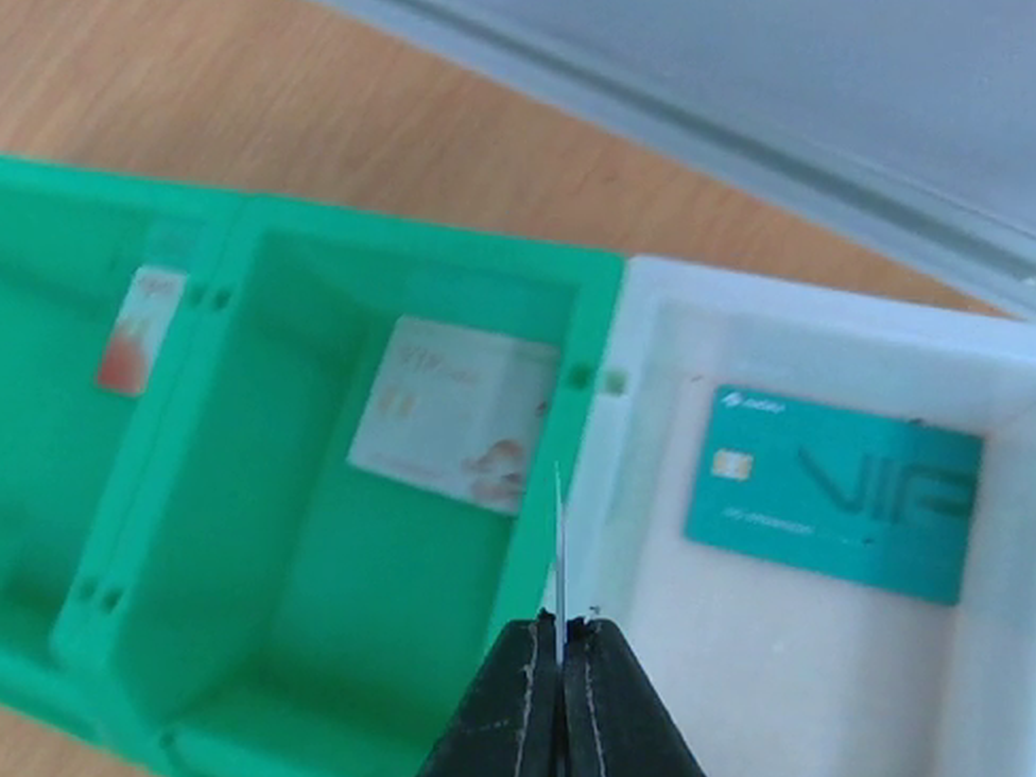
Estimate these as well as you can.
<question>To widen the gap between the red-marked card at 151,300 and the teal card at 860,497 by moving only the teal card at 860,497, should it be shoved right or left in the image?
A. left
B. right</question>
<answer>B.</answer>
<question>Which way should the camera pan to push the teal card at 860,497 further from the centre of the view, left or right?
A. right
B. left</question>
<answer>B.</answer>
